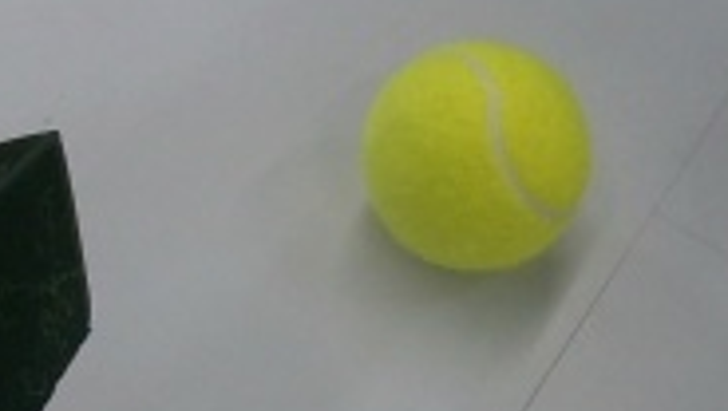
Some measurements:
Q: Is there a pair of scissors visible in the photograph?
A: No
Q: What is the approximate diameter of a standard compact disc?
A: About 12 centimetres
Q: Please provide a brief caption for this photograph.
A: A yellow tennis ball on a pale surface
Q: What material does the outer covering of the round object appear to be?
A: Fuzzy felt
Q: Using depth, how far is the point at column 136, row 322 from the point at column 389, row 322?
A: 0.073 metres
